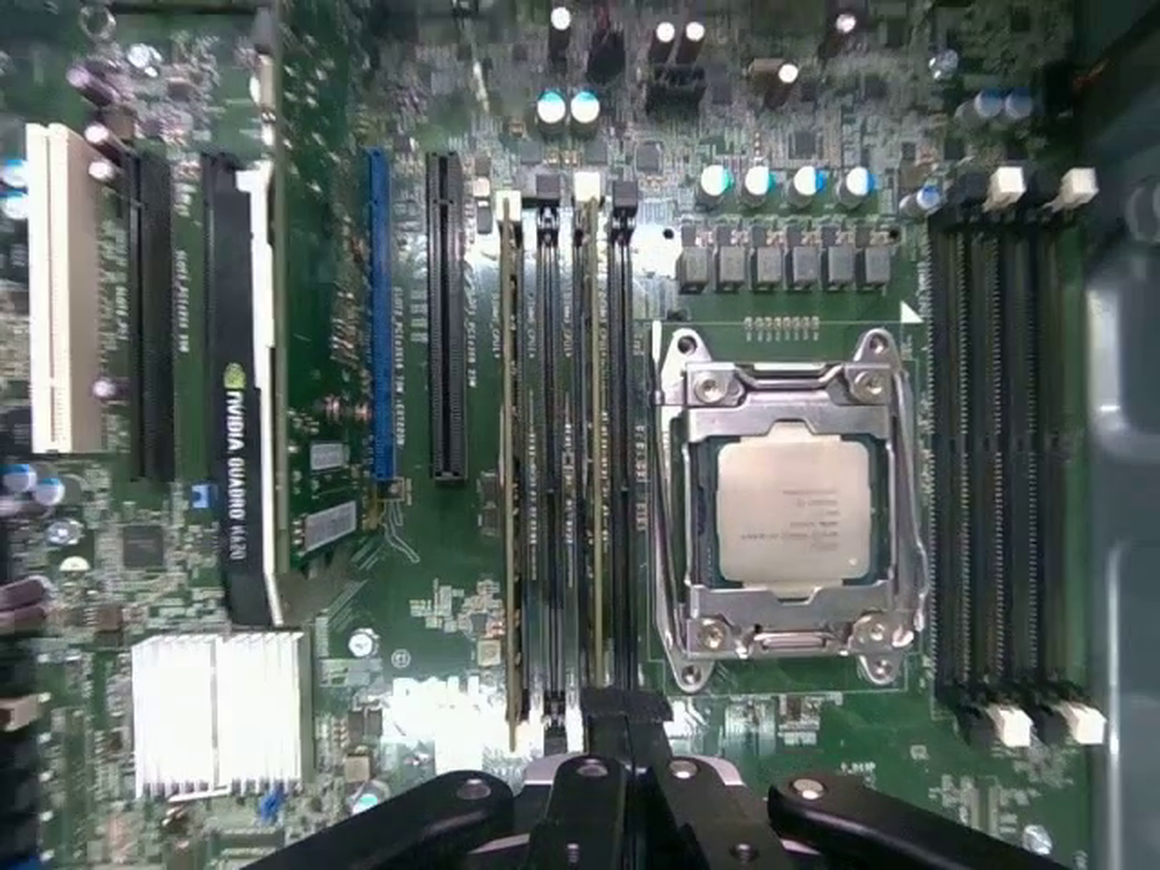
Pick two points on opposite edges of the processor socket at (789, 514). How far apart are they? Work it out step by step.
Real size ≈ 8.3 cm
Endpoints: (789, 363), (789, 655)
Size in pixels = 655 - 363 = 292 px
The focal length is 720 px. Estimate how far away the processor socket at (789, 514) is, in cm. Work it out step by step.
Distance from the camera = focal length * real size / size in pixels = 720 * 8.3 / 292 = 20.5 cm
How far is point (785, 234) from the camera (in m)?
0.21
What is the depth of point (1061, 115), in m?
0.21
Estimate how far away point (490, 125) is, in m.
0.20
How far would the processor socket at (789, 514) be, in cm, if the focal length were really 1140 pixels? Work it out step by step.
Distance from the camera = focal length * real size / size in pixels = 1140 * 8.3 / 292 = 32.4 cm
